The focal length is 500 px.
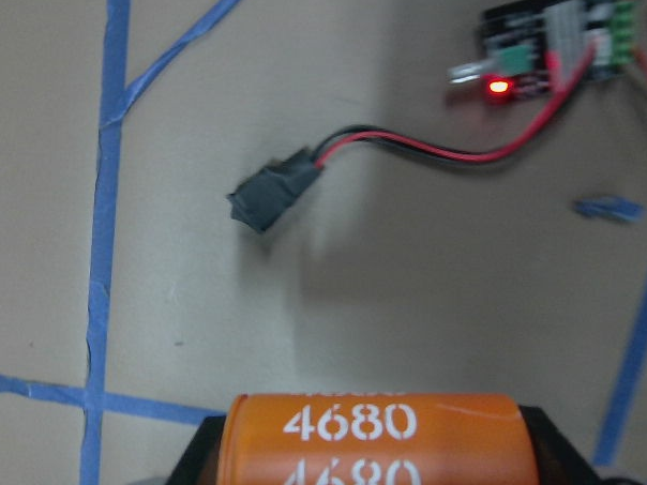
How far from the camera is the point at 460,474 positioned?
0.386 ft

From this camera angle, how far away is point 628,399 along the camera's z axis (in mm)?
223

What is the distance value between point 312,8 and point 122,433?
8.36 inches

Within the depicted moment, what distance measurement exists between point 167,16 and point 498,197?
154 millimetres

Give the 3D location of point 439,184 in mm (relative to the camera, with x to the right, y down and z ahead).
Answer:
(49, -24, 208)

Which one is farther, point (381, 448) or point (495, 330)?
point (495, 330)

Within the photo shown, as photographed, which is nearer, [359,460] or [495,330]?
[359,460]

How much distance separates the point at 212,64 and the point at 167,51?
0.019 meters

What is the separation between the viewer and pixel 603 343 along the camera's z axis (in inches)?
8.58

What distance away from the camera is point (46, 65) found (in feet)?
0.684

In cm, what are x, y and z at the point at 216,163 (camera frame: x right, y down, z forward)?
(-4.5, -3.4, 21.2)

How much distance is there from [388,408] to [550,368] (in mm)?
128

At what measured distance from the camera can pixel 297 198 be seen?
203mm

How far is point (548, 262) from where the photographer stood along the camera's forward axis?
0.212 m

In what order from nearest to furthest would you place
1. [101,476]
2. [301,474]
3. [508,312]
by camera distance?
1. [301,474]
2. [508,312]
3. [101,476]

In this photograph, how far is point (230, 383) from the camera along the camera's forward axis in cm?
23.3

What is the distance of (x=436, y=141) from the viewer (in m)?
0.204

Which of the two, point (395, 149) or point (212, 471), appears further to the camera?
point (395, 149)

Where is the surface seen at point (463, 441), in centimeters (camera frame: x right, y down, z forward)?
(3.4, 4.9, 12.1)

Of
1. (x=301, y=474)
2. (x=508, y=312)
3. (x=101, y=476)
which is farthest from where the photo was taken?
(x=101, y=476)

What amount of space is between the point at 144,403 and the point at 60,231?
0.089 metres

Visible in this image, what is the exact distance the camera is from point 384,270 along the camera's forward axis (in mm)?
217

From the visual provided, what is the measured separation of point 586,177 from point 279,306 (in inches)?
5.56
